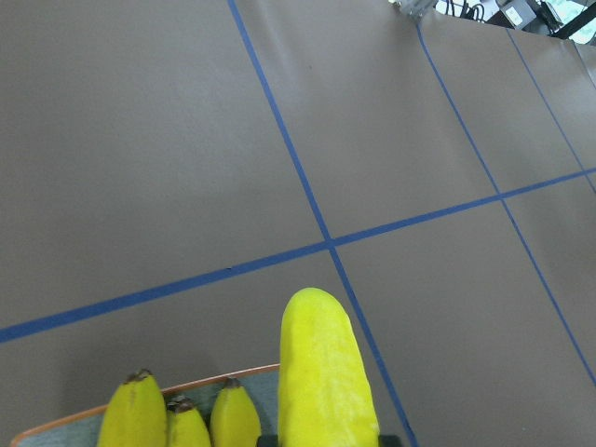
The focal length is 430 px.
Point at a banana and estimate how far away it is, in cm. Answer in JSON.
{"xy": [323, 391], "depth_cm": 16.5}
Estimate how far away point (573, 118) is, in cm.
101.1
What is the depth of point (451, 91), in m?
0.799
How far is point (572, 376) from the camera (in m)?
0.609
